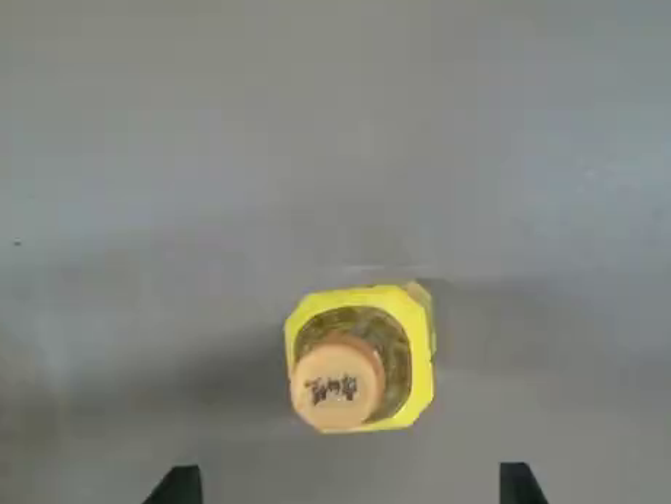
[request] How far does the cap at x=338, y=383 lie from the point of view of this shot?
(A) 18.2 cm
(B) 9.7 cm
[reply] (A)
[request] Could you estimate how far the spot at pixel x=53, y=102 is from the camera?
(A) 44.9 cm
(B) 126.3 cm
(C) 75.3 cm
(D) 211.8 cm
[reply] (A)
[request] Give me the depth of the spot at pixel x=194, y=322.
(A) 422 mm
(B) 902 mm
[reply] (A)
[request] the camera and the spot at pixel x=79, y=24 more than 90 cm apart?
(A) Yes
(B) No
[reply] (B)
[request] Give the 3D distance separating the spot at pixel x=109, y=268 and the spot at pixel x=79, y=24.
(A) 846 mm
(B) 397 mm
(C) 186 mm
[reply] (C)
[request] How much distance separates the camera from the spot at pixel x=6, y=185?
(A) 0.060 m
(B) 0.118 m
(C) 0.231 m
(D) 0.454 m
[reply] (D)
